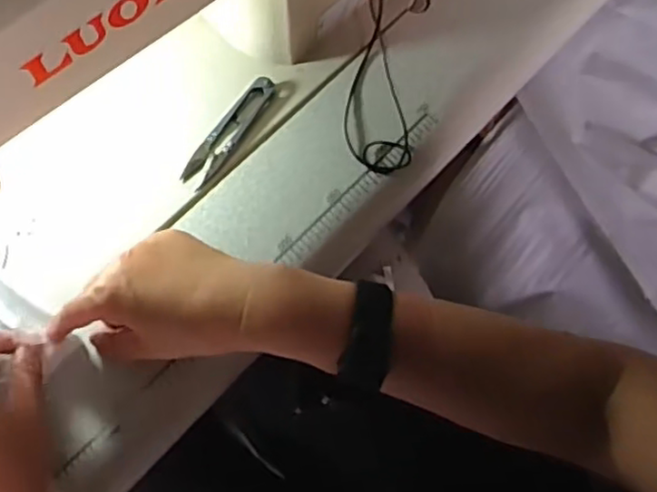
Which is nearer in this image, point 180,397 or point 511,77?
point 180,397

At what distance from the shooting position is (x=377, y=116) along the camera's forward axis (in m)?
0.519

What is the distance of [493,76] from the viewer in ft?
1.775

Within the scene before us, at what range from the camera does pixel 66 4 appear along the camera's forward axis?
0.980 feet

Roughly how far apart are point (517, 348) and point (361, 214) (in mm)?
155

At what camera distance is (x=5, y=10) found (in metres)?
0.287

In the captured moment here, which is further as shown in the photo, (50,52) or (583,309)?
(583,309)

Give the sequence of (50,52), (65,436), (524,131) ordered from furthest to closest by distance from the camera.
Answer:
(524,131), (65,436), (50,52)

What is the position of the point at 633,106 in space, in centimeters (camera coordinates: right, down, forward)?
(34.8, -16.5, 77.7)

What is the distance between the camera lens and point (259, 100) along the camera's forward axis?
1.691 feet

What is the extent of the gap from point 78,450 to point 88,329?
3.00 inches

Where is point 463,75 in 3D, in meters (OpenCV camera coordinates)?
(0.107, -0.140, 0.533)

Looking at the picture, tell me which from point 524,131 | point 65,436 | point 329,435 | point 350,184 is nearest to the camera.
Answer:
point 65,436

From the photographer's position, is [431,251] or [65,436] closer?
[65,436]

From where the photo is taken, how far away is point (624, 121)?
2.548 feet

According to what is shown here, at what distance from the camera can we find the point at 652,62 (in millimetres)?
845

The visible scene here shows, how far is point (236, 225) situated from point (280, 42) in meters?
0.143

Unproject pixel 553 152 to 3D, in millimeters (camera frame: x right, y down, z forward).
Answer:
(234, -103, 714)

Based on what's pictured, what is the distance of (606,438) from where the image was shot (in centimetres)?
39.9

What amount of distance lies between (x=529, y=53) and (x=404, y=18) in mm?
108

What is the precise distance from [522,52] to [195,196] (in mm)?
291

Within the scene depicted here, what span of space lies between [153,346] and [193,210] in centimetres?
11.5

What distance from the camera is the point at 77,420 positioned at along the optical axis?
45.3cm
